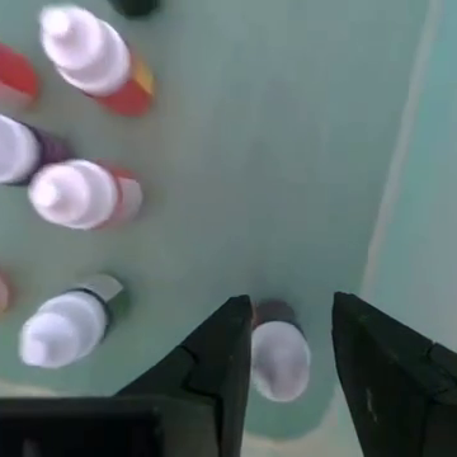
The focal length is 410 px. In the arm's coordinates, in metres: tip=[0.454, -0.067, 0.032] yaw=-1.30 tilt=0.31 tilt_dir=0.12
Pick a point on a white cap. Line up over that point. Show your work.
White cap: at (281, 353)
Going straight down, the gripper lands at: (273, 281)
Error right in the image ≈ -0.001 m
Error up in the image ≈ -0.012 m
Image right, in the arm's axes = (cos(yaw), sin(yaw)) = (cos(-1.30), sin(-1.30)) = (0.267, -0.964)
Image up, in the arm's axes = (-sin(yaw), cos(yaw)) = (0.964, 0.267)
Move = error right × image right + error up × image up = -0.001 × (0.267, -0.964) + (-0.012) × (0.964, 0.267) = (-0.012, -0.002) m
Goal = tip + move = (0.454, -0.067) + (-0.012, -0.002) = (0.442, -0.069) m
Length of the move = √((-0.012)² + (-0.002)²) = 0.012 m
Already lined up (within 0.02 m)? 0.012 < 0.02, so yes
